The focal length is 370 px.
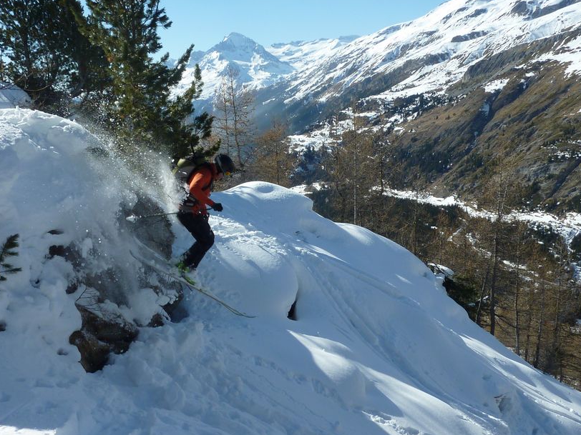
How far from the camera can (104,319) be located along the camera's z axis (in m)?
6.25

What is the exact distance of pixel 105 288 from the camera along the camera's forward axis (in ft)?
21.7

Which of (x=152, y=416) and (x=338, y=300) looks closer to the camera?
(x=152, y=416)

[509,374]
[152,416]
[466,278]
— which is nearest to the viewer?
[152,416]

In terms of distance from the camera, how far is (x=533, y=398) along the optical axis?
1108cm

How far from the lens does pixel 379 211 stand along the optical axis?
31272 millimetres

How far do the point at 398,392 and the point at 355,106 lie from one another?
86.2 feet

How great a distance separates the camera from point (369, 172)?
99.3 feet

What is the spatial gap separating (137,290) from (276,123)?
30.8 metres

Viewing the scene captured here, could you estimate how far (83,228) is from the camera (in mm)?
6643

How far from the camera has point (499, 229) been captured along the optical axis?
22.4 m

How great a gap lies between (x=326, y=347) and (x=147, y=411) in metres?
4.69

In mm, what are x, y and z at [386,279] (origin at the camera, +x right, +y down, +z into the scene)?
(3915, 2576, 15332)

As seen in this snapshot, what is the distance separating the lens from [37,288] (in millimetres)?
5664

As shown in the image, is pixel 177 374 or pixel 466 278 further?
pixel 466 278

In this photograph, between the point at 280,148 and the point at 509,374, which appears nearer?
the point at 509,374

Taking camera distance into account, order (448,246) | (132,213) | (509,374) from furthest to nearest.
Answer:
1. (448,246)
2. (509,374)
3. (132,213)

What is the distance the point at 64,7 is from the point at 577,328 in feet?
150

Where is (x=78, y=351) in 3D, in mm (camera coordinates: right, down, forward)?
(-3278, 2079, 5612)

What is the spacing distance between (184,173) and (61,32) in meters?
19.7

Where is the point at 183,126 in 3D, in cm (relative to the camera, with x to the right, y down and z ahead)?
(-543, -457, 1910)

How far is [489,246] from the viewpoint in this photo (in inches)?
917

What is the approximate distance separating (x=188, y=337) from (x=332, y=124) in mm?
30112
